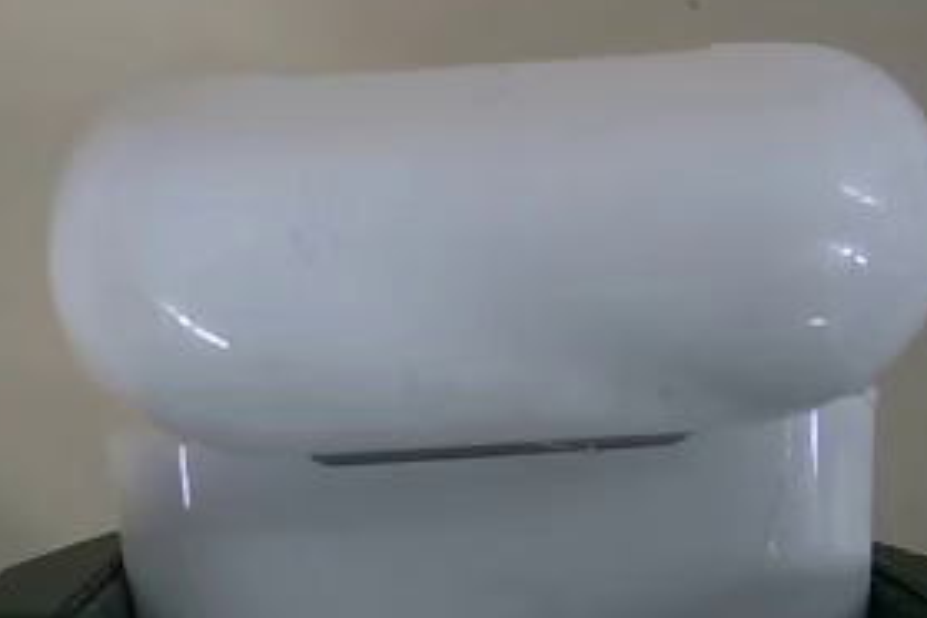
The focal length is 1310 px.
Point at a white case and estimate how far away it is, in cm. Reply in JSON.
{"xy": [496, 473], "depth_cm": 8.0}
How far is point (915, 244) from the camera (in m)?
0.068
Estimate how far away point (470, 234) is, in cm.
6.7
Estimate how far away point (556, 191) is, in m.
0.067
